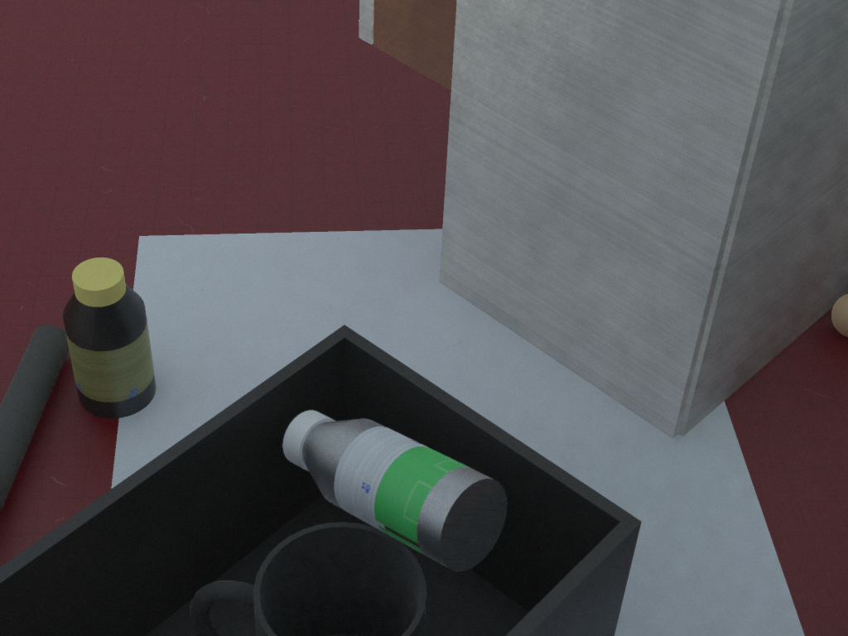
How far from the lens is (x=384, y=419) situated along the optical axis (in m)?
0.747

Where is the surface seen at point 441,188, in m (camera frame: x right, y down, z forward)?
(0.014, -0.100, 1.033)

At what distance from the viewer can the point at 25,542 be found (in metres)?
0.772

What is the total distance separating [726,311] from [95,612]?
395mm

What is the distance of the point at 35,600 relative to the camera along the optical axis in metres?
0.632

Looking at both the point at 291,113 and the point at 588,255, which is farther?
the point at 291,113

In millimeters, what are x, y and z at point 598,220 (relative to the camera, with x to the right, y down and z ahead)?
(105, -58, 802)

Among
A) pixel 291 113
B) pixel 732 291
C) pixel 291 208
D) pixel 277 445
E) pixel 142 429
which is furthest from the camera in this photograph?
pixel 291 113

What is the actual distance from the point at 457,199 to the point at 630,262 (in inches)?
5.66

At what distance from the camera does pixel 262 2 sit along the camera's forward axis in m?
1.228

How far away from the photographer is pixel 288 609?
27.10 inches

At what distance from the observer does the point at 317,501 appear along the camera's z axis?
79.7 centimetres

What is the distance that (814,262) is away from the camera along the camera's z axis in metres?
0.867

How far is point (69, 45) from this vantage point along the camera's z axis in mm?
1161

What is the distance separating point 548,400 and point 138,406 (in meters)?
0.263

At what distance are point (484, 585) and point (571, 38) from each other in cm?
31.1

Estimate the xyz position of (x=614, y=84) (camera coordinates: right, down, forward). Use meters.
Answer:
(0.106, -0.129, 0.740)

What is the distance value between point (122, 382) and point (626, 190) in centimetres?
32.7

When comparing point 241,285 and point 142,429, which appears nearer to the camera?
point 142,429

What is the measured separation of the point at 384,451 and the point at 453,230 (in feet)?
0.955

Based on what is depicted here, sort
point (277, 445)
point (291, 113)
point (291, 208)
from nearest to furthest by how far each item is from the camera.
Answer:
point (277, 445) → point (291, 208) → point (291, 113)

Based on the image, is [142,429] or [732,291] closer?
[732,291]

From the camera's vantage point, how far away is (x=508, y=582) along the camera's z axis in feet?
2.442
